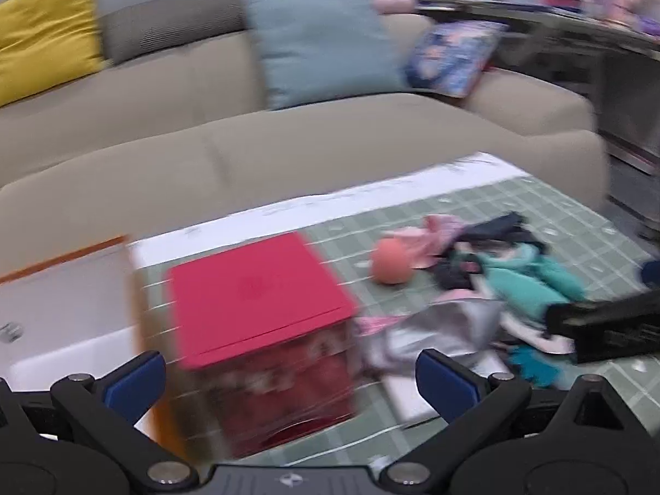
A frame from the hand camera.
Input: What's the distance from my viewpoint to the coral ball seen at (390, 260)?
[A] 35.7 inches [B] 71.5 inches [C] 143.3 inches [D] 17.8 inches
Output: D
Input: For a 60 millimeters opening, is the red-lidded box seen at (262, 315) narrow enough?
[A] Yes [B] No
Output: B
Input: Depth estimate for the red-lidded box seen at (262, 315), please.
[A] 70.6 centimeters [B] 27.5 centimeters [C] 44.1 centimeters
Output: B
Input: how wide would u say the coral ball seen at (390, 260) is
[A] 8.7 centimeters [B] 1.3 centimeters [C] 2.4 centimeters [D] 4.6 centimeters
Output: D
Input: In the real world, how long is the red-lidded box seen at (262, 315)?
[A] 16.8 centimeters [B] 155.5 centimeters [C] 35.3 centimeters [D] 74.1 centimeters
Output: A
